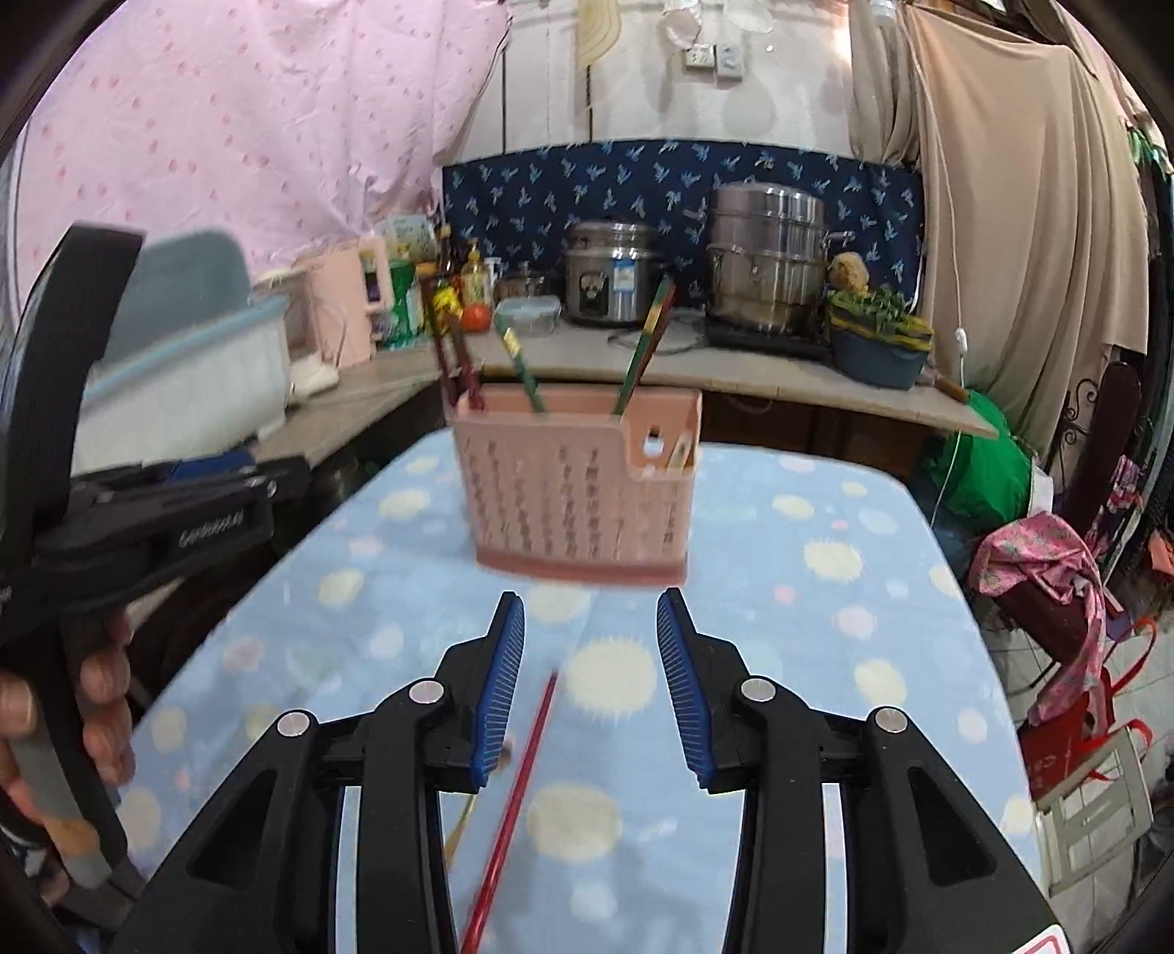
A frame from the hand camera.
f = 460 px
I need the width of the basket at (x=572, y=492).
17.9 centimetres
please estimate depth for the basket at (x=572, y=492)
33.6 centimetres
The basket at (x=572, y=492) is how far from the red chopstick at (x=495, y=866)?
25.7 centimetres
